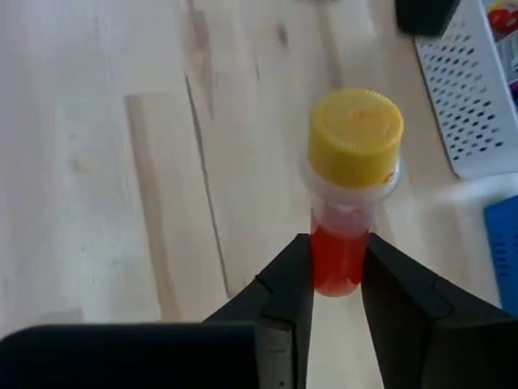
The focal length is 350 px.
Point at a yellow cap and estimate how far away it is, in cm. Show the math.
Pixel: (356, 120)
Edges: (349, 188), (360, 89)
Size in pixels = √((360 − 349)² + (188 − 89)²) = 100 px
Physical size ≈ 1.8 cm
Depth = focal length × physical size ÷ size in pixels = 350 × 1.8 ÷ 100 = 6.3 cm
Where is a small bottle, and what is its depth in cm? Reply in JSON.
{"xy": [351, 163], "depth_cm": 5.7}
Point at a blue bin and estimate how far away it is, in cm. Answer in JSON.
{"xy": [509, 219], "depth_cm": 30.7}
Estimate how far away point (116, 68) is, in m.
0.24
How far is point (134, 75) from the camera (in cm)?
24.8
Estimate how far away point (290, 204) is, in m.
0.27
